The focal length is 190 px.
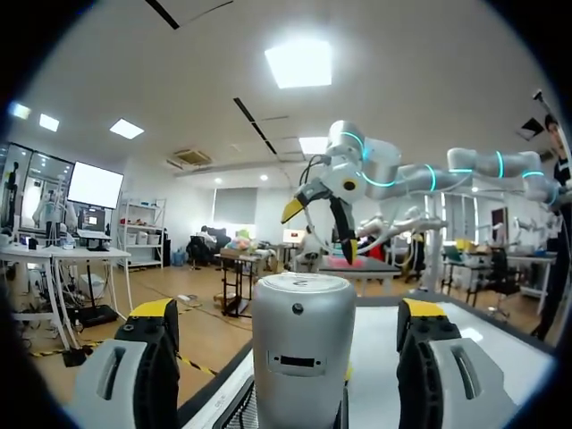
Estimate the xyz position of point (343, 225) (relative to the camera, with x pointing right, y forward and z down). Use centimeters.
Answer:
(10.5, 36.2, 0.9)

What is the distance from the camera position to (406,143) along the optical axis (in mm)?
2677

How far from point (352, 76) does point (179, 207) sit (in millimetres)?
5072

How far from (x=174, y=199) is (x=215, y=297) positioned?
3.502 meters

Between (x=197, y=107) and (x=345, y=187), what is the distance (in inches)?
102.25

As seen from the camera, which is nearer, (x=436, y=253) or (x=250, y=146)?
(x=436, y=253)

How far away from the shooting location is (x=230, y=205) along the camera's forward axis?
518.8 centimetres

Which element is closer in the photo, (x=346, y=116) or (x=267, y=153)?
(x=346, y=116)

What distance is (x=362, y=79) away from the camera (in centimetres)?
152.1

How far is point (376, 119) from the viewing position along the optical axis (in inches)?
87.14

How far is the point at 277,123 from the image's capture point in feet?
8.446

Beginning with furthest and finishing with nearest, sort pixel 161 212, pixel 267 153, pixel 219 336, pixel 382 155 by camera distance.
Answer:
pixel 161 212
pixel 267 153
pixel 219 336
pixel 382 155

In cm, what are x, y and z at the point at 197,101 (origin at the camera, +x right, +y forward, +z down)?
(-119.0, 186.6, -154.6)

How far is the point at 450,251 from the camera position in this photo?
70.03 inches

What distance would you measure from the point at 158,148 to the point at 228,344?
3.715m

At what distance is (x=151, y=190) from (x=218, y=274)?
271.1 cm

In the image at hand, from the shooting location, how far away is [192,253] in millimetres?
4343

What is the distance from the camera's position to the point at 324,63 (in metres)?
1.308

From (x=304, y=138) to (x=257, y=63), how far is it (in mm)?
1696

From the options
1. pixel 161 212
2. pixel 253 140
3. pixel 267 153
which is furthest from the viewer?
pixel 161 212

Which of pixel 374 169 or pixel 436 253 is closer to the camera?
pixel 374 169

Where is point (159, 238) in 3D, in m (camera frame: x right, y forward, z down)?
(-3.210, 3.834, 0.416)

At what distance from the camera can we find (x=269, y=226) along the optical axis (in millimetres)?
4960
